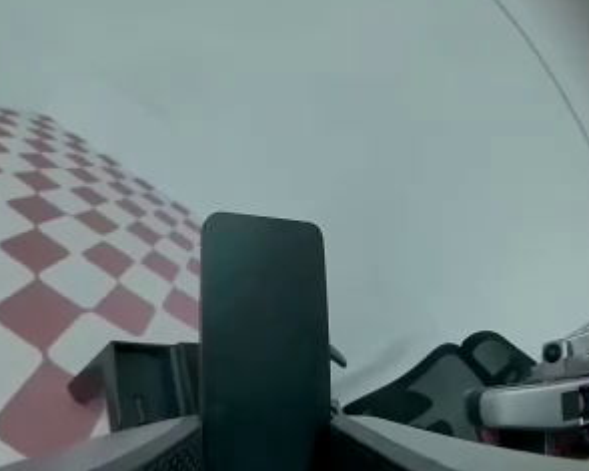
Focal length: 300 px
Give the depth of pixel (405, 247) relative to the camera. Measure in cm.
107.9 cm
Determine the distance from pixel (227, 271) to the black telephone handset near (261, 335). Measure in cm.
2.5 cm
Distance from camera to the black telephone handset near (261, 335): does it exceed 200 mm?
No
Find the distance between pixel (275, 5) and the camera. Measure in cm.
84.7 cm
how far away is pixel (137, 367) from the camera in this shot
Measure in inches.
6.6 in
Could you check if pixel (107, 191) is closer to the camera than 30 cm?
No
